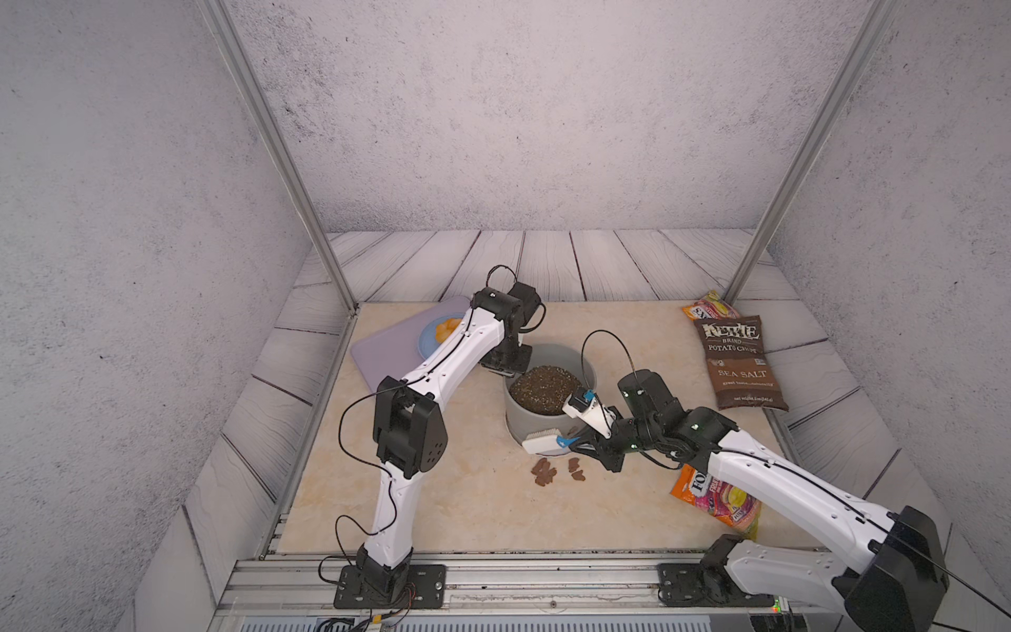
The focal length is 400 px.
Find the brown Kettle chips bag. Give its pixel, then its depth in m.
(740, 374), 1.034 m
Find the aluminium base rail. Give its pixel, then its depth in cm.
(679, 583), 74.3 cm
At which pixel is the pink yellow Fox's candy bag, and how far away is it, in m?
(729, 505), 0.817 m
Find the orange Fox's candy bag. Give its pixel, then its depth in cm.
(712, 307), 117.7 cm
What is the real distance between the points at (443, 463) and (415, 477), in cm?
4.4
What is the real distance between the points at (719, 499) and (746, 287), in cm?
65.8
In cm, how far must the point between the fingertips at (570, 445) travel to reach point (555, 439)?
3.4
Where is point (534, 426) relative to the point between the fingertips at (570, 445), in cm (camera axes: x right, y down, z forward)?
-6.6, -2.4, 5.0
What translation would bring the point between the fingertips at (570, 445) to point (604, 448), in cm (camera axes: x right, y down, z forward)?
4.4, -2.2, -9.7
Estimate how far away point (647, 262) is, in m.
1.16
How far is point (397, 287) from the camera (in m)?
1.23
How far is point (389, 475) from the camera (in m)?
0.58
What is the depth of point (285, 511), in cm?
85.9
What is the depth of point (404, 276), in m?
1.19
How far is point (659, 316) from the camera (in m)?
1.21
